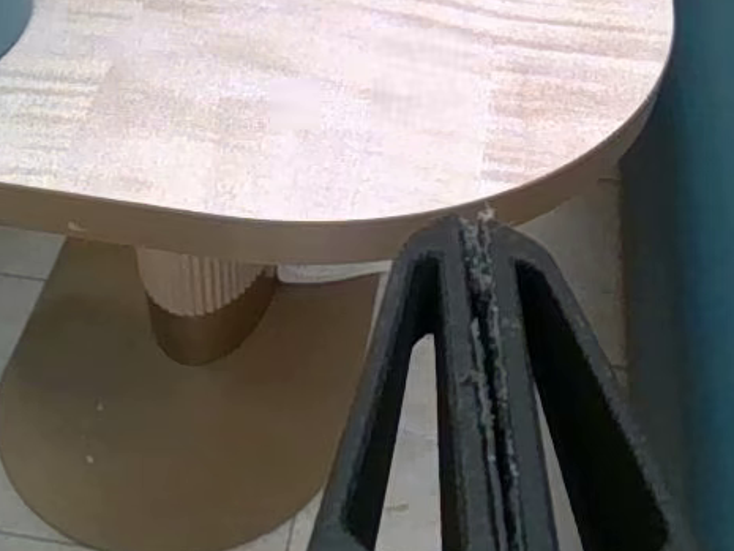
Which is nearer to the camera, would you say: pixel (33, 409) or pixel (332, 21)?
A. pixel (332, 21) B. pixel (33, 409)
A. pixel (332, 21)
Which one is more distant from the lens: pixel (679, 351) or pixel (701, 3)?
A. pixel (679, 351) B. pixel (701, 3)
B. pixel (701, 3)
Pixel (26, 59) is how far from the camera?
A. 0.35 meters B. 0.21 meters
A. 0.35 meters
Pixel (43, 182) from pixel (33, 409), distance?
A. 0.84 meters B. 1.64 meters C. 0.43 meters
A. 0.84 meters
Find the depth of pixel (368, 63).
A. 0.36 meters B. 0.24 meters
A. 0.36 meters
